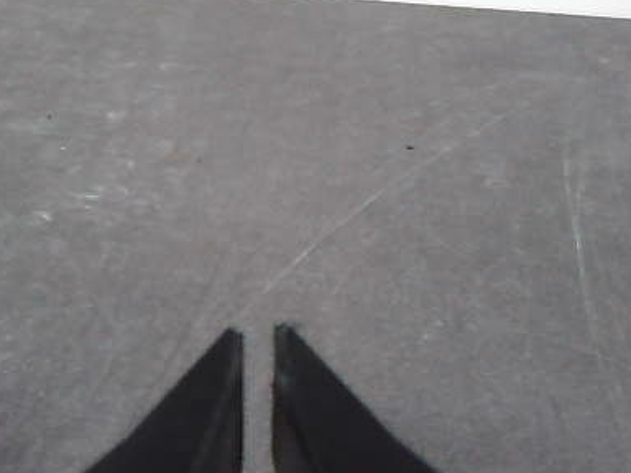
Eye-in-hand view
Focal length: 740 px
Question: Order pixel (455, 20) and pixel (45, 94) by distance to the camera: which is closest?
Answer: pixel (45, 94)

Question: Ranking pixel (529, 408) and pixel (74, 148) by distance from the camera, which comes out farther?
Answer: pixel (74, 148)

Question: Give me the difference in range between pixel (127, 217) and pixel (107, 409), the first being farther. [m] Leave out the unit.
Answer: 0.099

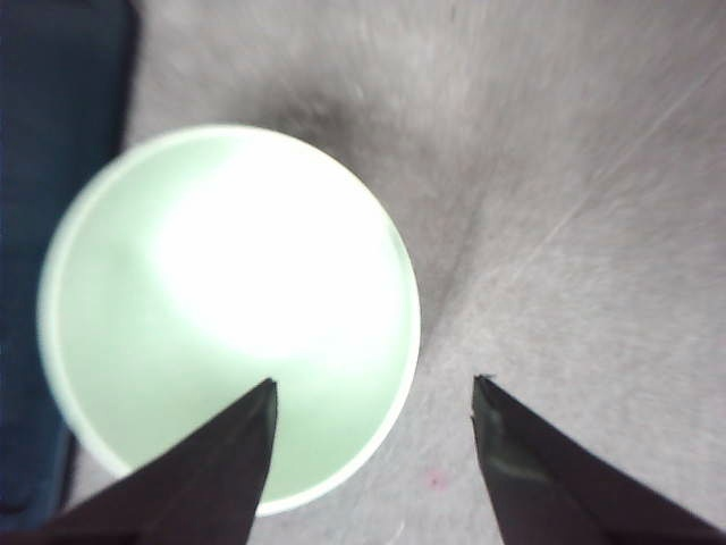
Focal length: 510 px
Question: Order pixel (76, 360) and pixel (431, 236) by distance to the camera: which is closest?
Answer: pixel (76, 360)

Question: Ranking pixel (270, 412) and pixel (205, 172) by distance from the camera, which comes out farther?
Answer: pixel (205, 172)

